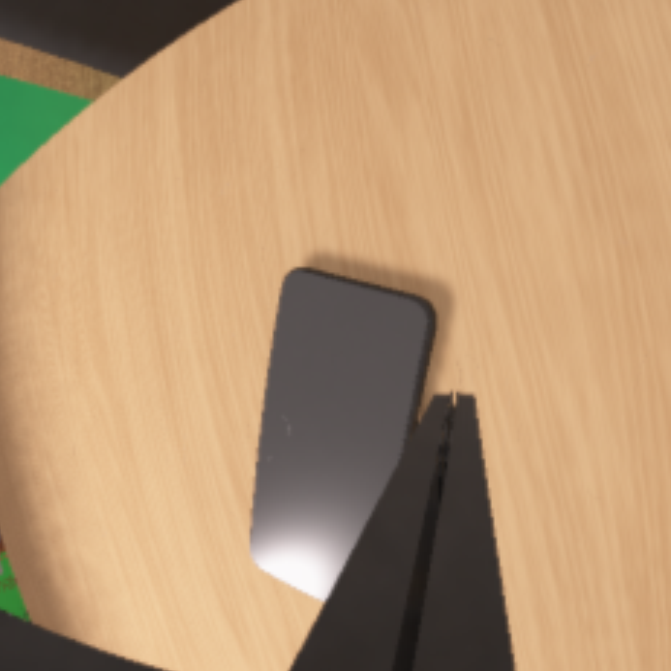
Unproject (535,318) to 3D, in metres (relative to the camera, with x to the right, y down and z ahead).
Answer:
(0.074, -0.006, 0.193)

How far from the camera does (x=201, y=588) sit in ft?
1.018

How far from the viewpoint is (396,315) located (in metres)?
0.215

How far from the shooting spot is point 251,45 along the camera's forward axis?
10.33 inches

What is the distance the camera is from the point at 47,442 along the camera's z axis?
398mm

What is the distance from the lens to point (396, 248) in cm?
22.3

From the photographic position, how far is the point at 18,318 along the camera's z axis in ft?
1.352

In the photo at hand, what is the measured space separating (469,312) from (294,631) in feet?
0.654

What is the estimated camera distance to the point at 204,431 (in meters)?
0.291

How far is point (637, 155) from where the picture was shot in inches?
6.61

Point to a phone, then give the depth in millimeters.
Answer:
(332, 419), 235 millimeters

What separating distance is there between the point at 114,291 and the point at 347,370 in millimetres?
181

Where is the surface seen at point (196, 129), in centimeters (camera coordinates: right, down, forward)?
(-8.1, -11.0, 28.5)

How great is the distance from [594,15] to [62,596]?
56.7 centimetres
